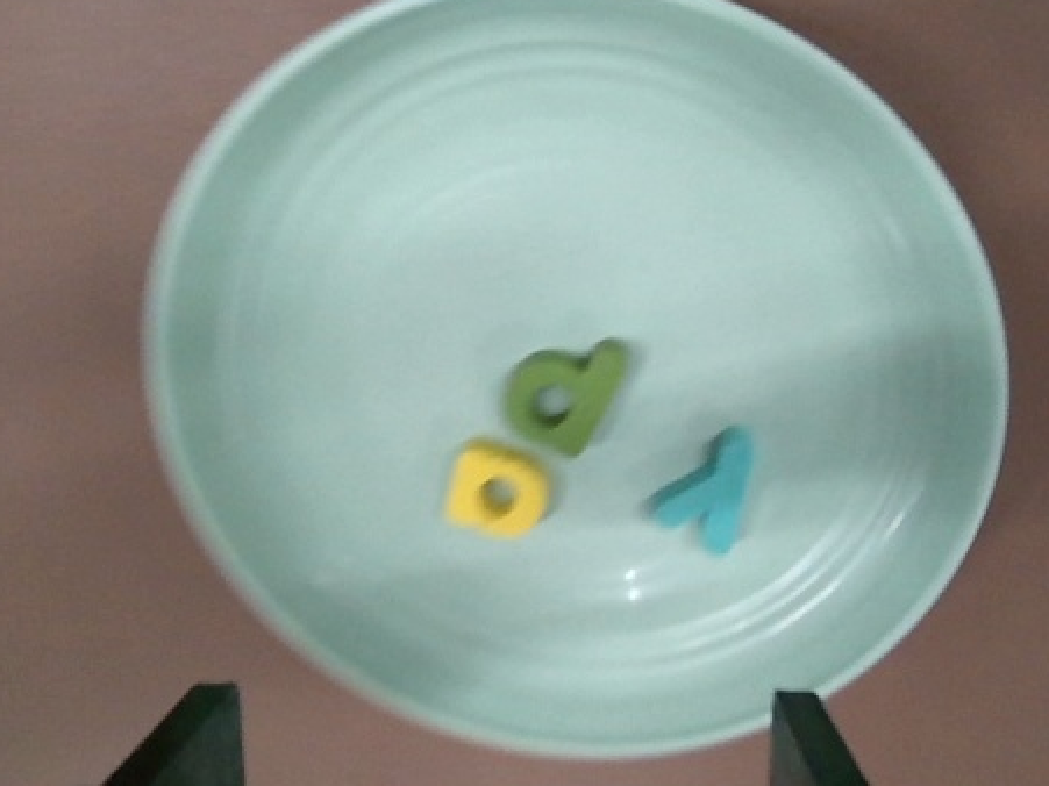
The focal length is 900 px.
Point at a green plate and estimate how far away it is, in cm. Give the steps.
Position in the image: (503, 168)
Edges: (147, 363), (1005, 363)
Size in pixels = 1005 - 147 = 858 px
True size ≈ 19.5 cm
Distance from the camera = focal length * true size / size in pixels = 900 * 19.5 / 858 = 20.5 cm
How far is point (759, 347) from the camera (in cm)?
21.8
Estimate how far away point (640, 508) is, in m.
0.24
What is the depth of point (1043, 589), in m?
0.24
